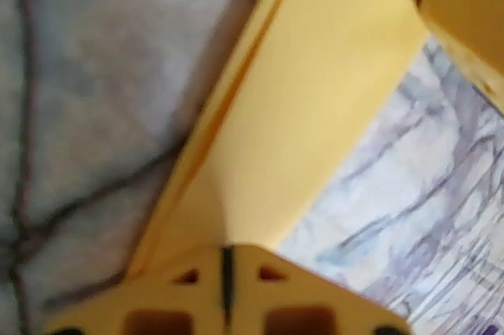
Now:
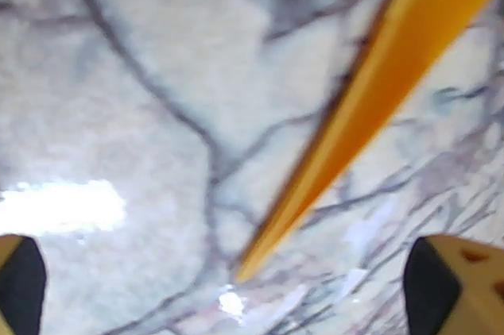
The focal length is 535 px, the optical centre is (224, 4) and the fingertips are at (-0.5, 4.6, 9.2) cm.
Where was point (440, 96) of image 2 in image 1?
[344, 248]
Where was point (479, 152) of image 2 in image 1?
[447, 237]
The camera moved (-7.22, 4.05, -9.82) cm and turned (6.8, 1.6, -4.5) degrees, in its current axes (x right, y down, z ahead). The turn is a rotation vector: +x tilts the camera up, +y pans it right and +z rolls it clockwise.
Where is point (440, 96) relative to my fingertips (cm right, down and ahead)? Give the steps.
Match in image 1: (344, 248)
Lens distortion: small
With the camera's turn undone = (344, 248) rotated by (-6.8, -1.6, 4.5) degrees = (313, 337)
Parallax in y = 337 - 96 = 241 px
Pixels from centre = 337 - 4 = 333 px
Depth = (focal length · move down - pixels from centre · move ahead) / parallax = (535 · 4.05 - 333 · (-9.82)) / 241 = (2166.75 - (-3270.06)) / 241 = 5436.81 / 241 = 22.6 cm
Right of the camera ≈ 9.9 cm
Down from the camera ≈ 4.2 cm
From the fingertips = (right, down, depth) - fingertips = (9.9, 4.2, 22.6) - (-0.5, 4.6, 9.2) = (10.4, -0.4, 13.4) cm
Would closing now pinch that exact spot? no
